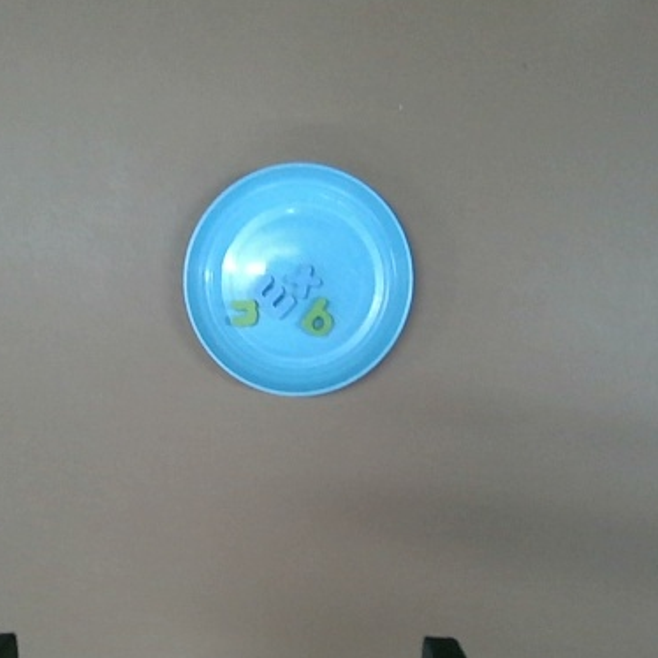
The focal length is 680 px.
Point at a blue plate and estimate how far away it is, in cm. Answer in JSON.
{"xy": [298, 282], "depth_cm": 61.3}
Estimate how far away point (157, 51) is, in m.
0.594
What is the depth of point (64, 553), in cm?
66.8
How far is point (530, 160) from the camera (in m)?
0.594
